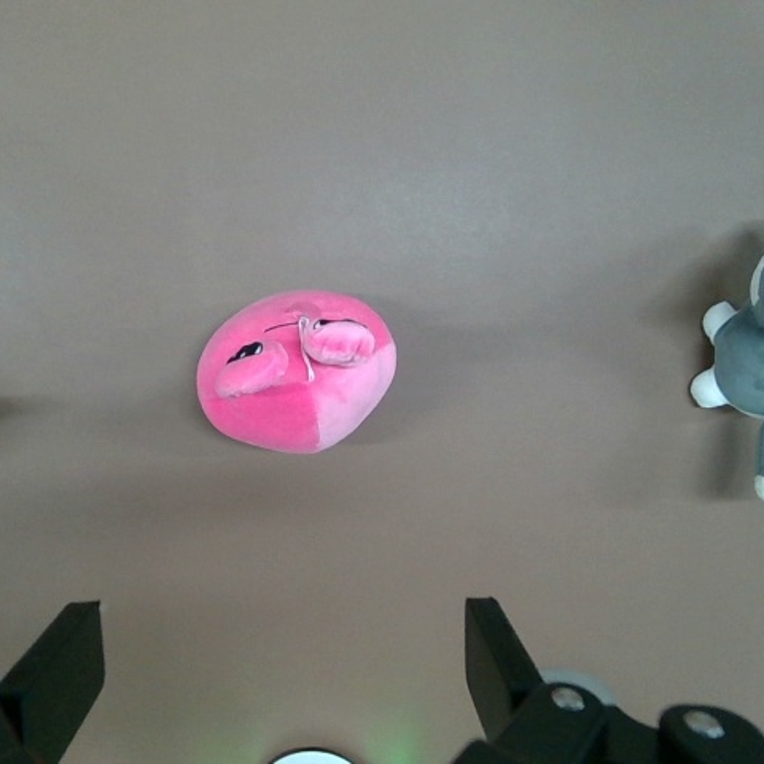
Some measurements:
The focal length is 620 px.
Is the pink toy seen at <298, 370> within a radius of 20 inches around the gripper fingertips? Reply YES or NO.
YES
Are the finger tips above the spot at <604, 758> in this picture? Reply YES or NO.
YES
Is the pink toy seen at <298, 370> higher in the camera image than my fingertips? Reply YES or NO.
YES
